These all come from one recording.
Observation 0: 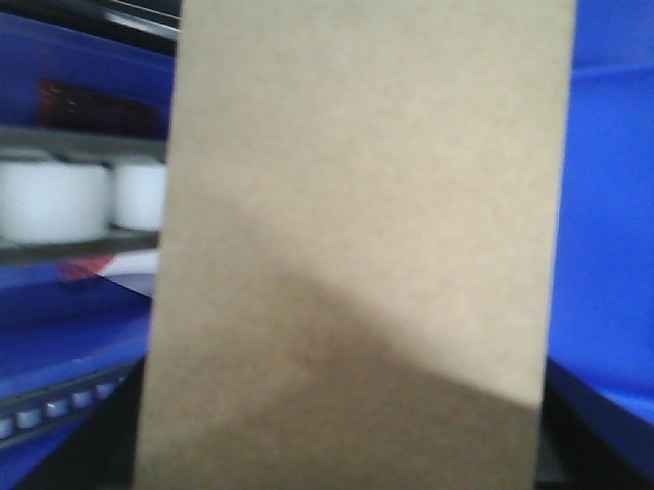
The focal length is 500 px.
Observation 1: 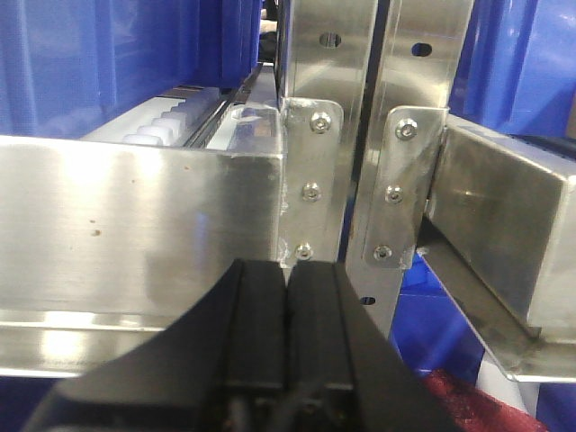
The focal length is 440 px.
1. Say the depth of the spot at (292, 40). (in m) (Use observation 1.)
~0.256 metres
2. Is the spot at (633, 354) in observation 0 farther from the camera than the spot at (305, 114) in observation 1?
Nope
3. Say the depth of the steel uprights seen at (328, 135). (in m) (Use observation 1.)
~0.278 metres
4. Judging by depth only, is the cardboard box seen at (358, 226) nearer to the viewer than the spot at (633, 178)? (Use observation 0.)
Yep
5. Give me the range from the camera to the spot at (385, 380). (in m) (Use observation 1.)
~0.069 metres
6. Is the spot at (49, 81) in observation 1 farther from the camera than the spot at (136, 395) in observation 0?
Yep
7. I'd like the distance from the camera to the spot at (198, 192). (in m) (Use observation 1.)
~0.159 metres
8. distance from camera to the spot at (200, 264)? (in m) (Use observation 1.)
~0.170 metres
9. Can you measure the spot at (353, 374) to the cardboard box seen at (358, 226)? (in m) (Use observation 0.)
~0.022 metres
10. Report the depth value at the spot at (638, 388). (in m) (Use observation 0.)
~0.211 metres
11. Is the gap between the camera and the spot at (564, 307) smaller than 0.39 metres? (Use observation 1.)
Yep
